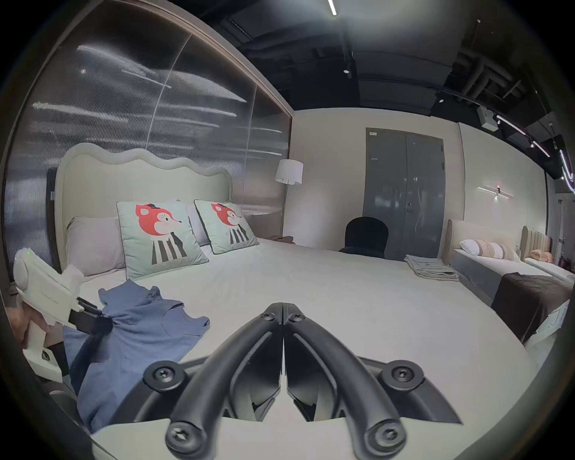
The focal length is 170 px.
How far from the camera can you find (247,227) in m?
1.228

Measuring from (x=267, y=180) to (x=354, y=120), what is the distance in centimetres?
185.1

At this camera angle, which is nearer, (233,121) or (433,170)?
(233,121)

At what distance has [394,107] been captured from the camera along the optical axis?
2034 millimetres

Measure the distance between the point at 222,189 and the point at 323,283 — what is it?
1.300 meters

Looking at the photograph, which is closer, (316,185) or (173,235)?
(173,235)

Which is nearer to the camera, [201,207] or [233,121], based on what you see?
[201,207]

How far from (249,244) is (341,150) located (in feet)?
7.584

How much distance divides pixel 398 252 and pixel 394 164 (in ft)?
4.673

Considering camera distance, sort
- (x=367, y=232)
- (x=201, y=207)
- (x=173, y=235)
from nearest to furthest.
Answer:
(x=173, y=235) → (x=201, y=207) → (x=367, y=232)

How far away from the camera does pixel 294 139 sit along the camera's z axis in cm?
285.7

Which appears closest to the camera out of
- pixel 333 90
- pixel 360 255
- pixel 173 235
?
pixel 173 235

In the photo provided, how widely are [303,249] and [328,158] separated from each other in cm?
201.6

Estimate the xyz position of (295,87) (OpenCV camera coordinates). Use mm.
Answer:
(168, -2944, 2735)

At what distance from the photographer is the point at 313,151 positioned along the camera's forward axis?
9.011 feet

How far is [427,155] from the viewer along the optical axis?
1997 mm

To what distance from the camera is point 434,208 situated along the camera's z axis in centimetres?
205.7

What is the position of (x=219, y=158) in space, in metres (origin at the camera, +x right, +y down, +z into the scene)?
(-0.668, -0.710, 1.512)

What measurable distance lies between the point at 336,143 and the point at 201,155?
2.196 metres

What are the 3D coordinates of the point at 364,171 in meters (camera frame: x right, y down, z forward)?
(1.238, -0.934, 2.464)

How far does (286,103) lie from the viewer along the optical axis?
245.9 cm

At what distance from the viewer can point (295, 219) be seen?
9.629ft

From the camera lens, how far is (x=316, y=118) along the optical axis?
8.717ft
